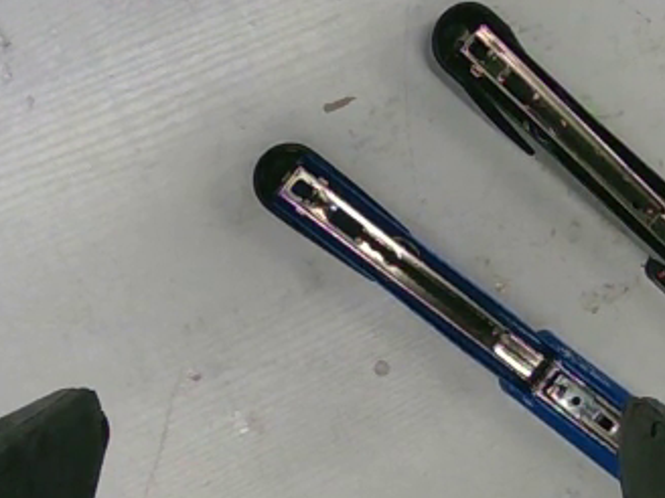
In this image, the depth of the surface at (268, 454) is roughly 0.370 m.
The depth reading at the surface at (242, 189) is 0.352 m.
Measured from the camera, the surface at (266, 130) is 0.349 m away.
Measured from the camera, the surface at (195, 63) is 0.343 m away.
